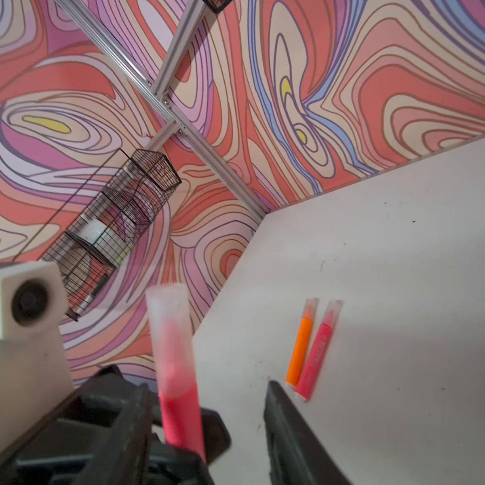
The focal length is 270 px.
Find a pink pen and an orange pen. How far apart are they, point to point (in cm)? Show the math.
Pink pen: pixel (304, 389), depth ≈ 34.3 cm
Orange pen: pixel (309, 314), depth ≈ 41.6 cm
Offset in the image plane ≈ 7.9 cm
Depth offset = 41.6 - 34.3 = 7.3 cm
Distance = √(offset in the image plane² + depth offset²) = √(7.9² + 7.3²) = 10.8 cm
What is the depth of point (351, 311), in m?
0.38
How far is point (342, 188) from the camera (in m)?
0.60
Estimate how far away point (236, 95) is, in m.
0.65
